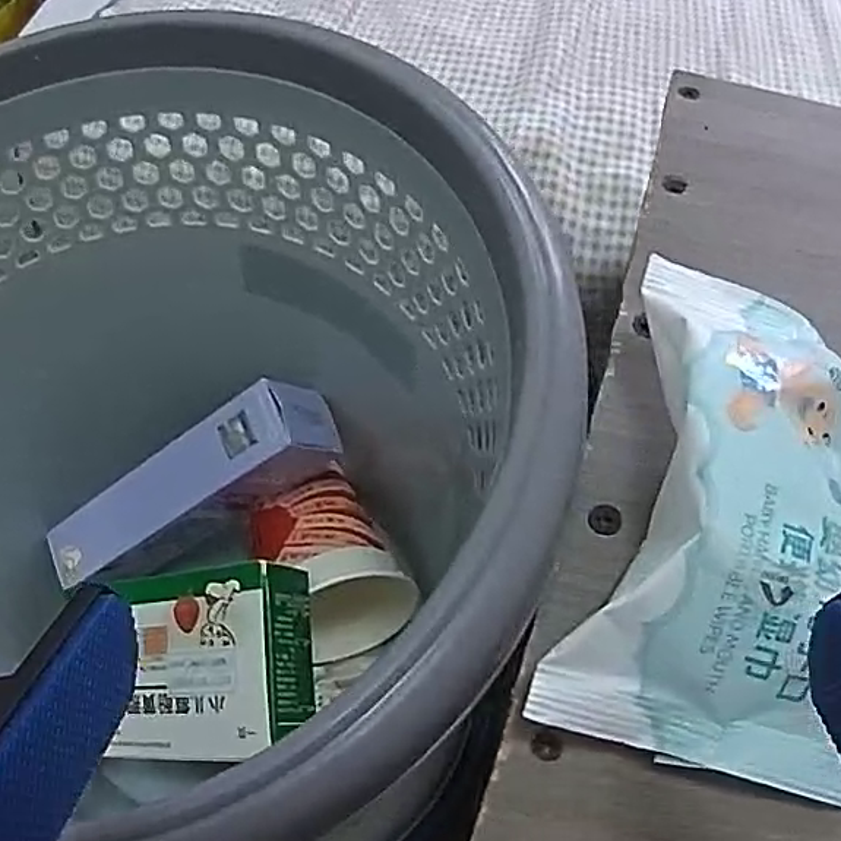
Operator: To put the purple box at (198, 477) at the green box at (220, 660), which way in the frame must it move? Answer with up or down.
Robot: down
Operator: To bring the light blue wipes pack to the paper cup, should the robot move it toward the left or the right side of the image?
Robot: left
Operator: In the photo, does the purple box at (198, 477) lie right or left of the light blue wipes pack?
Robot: left
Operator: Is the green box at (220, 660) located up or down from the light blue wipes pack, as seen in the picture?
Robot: down
